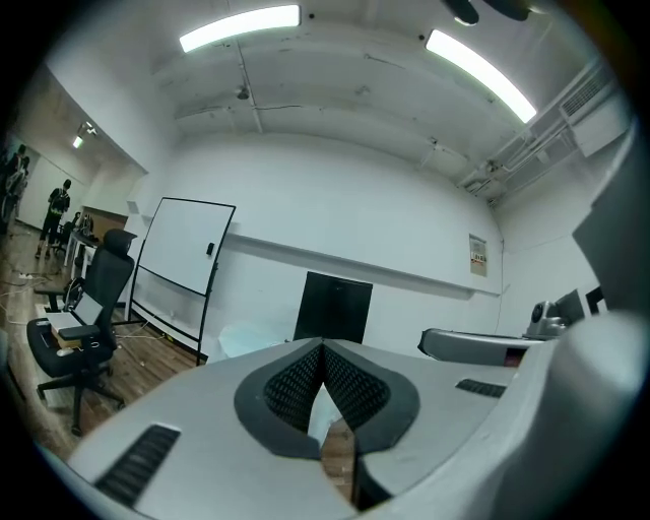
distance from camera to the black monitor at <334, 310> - 0.85 meters
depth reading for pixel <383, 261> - 1.44 meters
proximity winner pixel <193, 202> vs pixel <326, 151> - pixel <193, 202>
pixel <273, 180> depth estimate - 1.55 meters
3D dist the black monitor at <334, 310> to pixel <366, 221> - 1.01 meters
